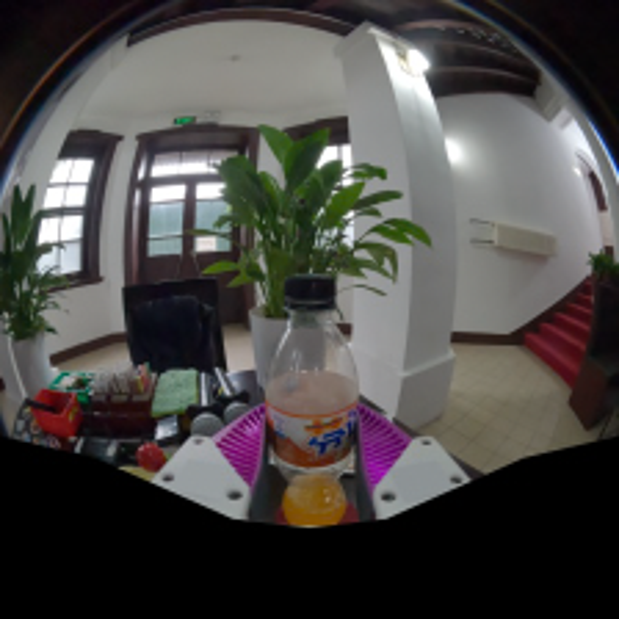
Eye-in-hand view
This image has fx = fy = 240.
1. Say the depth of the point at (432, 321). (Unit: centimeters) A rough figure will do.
~111cm
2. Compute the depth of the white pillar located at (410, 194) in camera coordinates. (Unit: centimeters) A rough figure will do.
~92cm
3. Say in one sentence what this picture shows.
A wide-angle view from a gripper shows a clear bottle with a black cap close to the camera, with a cluttered table, potted plants and a white-walled hall behind it.
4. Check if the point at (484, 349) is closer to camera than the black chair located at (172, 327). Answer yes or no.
no
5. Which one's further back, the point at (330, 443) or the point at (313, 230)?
the point at (313, 230)
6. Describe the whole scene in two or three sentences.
A bottle with a black cap and an orange and white label stands between the purple and white parts of a gripper. To the left are a table covered with small items and a dark chair, with leafy potted plants nearby. Behind them are white walls, dark-framed windows and a door, a white pillar, and a staircase with red steps on the right.
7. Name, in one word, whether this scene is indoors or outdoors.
Indoors
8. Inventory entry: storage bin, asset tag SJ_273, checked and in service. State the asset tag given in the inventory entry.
The asset tag is SJ_273.
